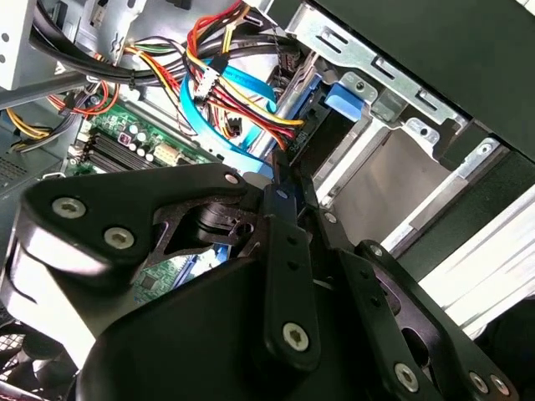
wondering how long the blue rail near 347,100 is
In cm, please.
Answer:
1.7 cm.
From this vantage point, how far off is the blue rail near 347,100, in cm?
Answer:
14.0 cm.
